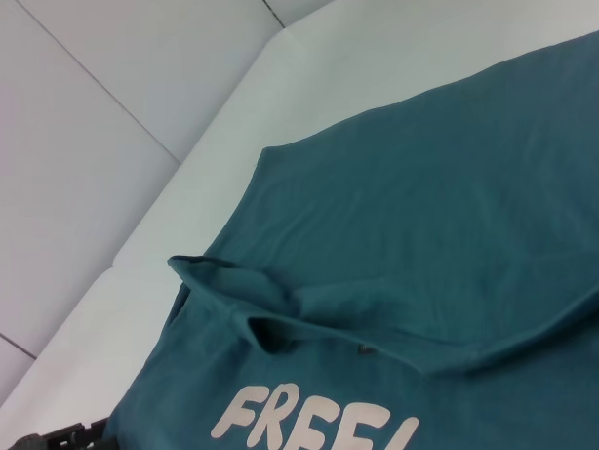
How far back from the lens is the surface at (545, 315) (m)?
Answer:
Depth: 0.329 metres.
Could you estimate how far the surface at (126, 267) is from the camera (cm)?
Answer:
It's roughly 83.6 centimetres from the lens.
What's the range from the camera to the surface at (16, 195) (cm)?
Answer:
That's 83.9 centimetres.
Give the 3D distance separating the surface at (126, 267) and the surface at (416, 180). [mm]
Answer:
I get 485 millimetres.
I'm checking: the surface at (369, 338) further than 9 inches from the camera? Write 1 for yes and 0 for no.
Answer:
1
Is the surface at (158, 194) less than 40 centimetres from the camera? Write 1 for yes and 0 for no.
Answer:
0
